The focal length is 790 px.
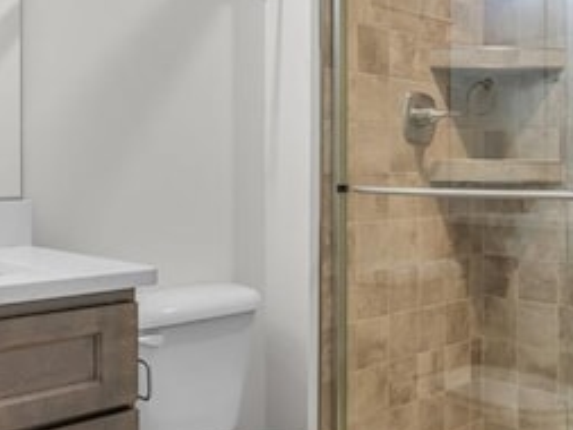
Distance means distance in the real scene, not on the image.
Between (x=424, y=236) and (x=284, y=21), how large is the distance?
734 mm

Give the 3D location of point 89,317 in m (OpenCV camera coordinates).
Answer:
(-0.33, 0.17, 1.34)

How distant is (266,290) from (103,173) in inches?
23.6

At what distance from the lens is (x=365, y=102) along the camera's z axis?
224 centimetres

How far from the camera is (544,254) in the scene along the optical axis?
2.04m

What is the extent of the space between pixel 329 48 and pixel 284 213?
0.49 metres

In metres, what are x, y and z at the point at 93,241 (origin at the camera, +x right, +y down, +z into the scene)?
(-0.47, 0.06, 1.97)

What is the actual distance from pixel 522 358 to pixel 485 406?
0.19 m

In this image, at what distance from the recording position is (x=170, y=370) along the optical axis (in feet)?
6.00

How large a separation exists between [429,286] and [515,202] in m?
0.39

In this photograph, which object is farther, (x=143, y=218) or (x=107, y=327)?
(x=143, y=218)

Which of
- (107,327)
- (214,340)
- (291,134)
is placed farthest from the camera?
(291,134)

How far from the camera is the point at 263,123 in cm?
225

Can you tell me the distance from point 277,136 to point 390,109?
331mm

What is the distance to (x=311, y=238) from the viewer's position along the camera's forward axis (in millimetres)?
2230

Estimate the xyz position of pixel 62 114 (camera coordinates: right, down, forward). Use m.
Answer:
(-0.53, -0.24, 1.90)

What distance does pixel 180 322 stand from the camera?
1.83m

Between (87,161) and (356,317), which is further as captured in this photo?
(356,317)

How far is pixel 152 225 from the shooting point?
6.83 ft

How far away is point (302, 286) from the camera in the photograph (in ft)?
7.34

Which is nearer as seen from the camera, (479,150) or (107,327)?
(107,327)

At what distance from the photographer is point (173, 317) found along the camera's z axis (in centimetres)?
181

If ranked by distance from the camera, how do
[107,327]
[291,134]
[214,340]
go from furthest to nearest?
[291,134]
[214,340]
[107,327]
